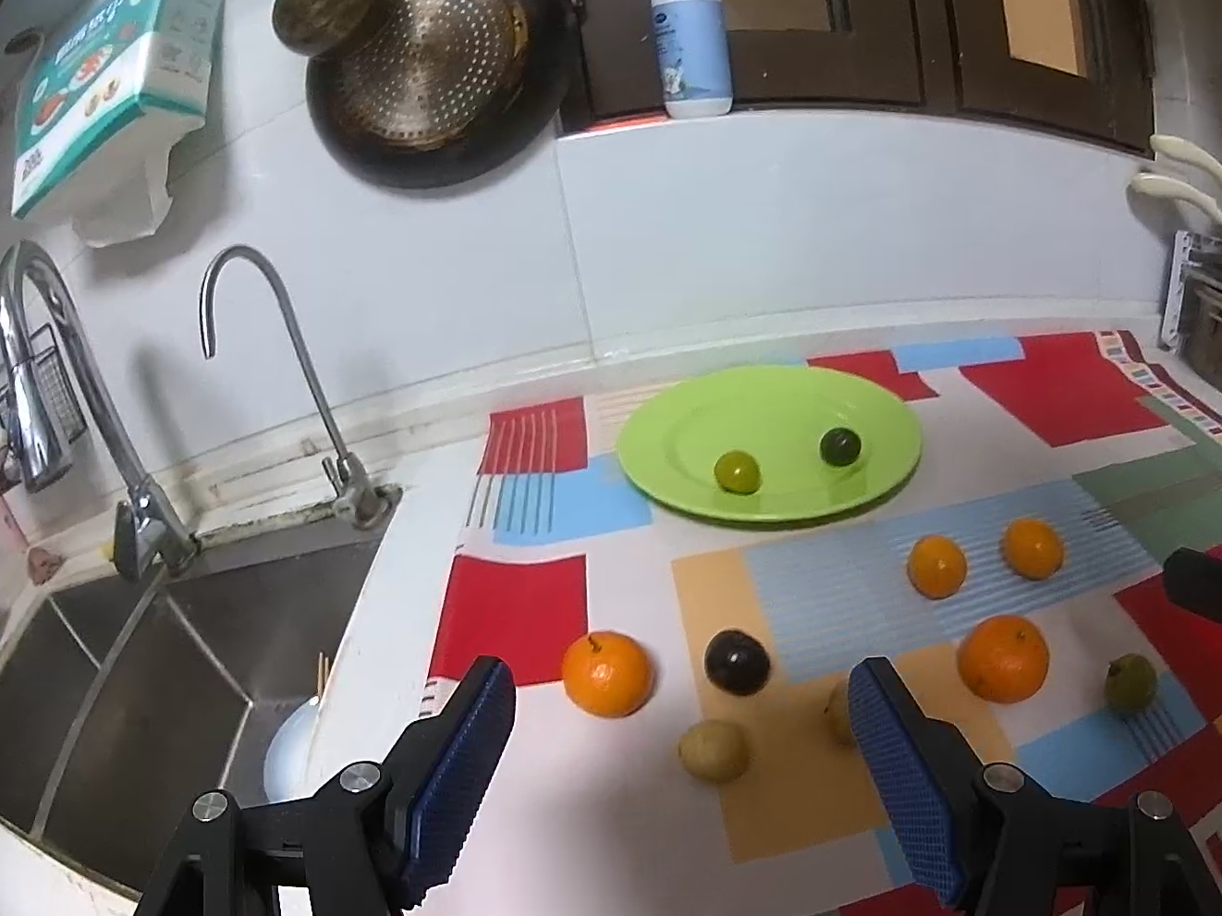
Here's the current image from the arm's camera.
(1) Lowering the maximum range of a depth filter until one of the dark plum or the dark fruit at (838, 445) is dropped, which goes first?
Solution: The dark fruit.
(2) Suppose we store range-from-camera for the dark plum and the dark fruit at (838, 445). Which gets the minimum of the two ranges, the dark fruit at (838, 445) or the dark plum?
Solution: The dark plum.
